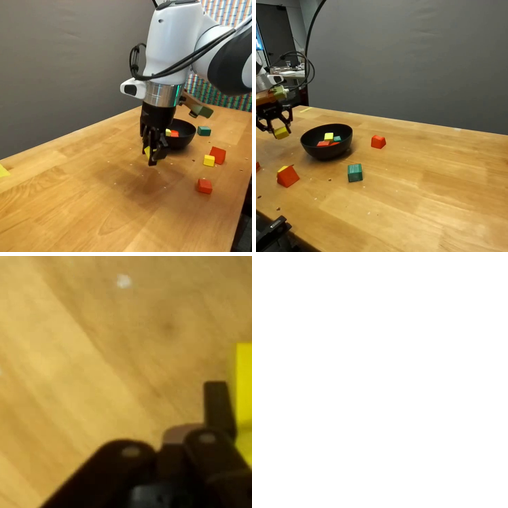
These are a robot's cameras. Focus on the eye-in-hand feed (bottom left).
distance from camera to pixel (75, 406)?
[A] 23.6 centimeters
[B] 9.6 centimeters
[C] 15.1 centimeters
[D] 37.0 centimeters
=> [A]
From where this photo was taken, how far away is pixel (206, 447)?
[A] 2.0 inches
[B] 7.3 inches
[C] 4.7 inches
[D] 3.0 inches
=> [C]
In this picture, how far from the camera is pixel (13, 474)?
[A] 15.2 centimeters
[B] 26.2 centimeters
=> [B]
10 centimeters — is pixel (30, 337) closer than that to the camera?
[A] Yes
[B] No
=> [B]
